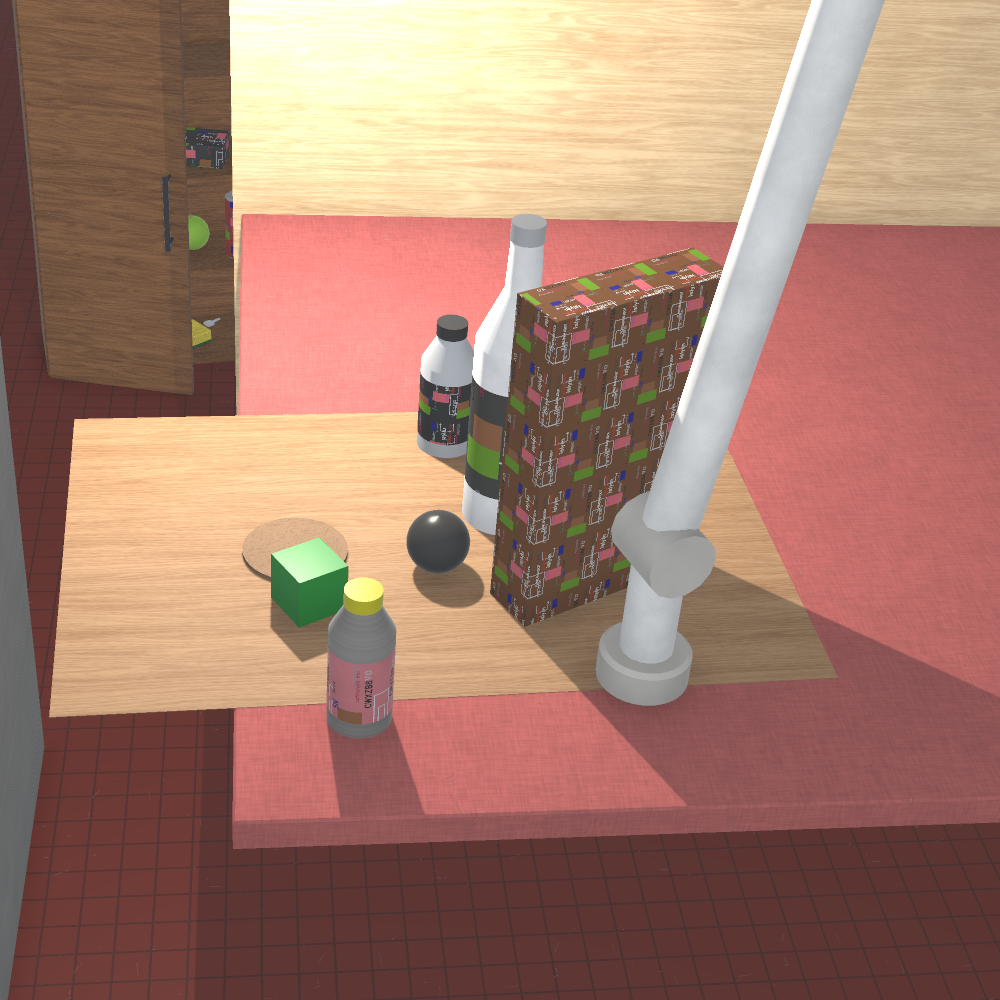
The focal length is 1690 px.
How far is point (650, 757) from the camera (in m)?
1.335
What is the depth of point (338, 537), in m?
1.535
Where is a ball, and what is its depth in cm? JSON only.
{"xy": [438, 541], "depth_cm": 147.2}
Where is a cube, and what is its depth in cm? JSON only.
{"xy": [308, 581], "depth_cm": 141.0}
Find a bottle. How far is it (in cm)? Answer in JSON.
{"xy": [445, 390], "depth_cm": 161.8}
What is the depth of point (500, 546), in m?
1.451
